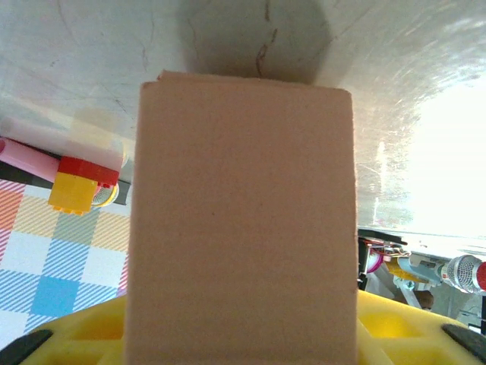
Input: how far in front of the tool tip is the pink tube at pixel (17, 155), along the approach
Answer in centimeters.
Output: It's 21.1 cm.
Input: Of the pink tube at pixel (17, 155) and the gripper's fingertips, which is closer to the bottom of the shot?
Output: The gripper's fingertips are closer to the bottom edge than the pink tube at pixel (17, 155).
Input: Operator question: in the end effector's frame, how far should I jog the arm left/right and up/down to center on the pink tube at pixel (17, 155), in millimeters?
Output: Go 226 mm left and 34 mm down.
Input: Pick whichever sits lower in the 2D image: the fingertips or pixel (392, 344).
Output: In the 2D image, pixel (392, 344) appears lower than the fingertips.
